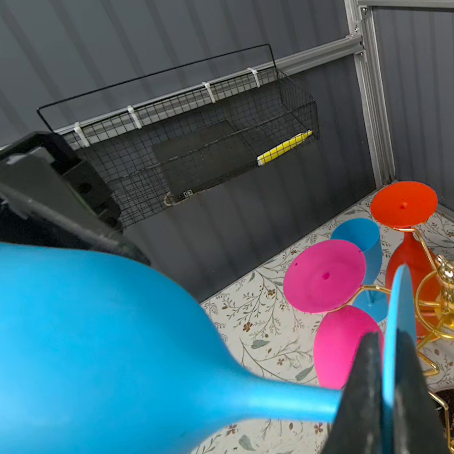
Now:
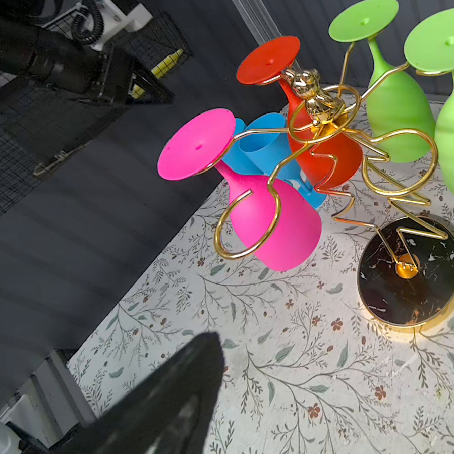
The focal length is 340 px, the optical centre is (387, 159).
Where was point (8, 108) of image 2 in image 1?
[164, 135]
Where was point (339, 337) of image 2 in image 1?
out of view
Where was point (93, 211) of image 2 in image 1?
[179, 237]
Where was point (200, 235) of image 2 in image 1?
[255, 298]
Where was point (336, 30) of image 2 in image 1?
out of view
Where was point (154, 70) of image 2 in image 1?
[285, 143]
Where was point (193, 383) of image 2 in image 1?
on the gripper
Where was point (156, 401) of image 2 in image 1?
on the gripper
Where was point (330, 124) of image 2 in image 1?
out of view
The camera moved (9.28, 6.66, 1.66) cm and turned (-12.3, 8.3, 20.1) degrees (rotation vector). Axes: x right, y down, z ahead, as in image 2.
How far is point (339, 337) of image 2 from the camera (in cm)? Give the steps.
Match in image 1: out of view, so can't triangulate
Depth by eye ~ 46.9 cm
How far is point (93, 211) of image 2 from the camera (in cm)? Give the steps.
Match in image 1: (179, 237)
Lens distortion: small, but non-square pixels can throw off triangulation
Depth by eye ~ 64.9 cm
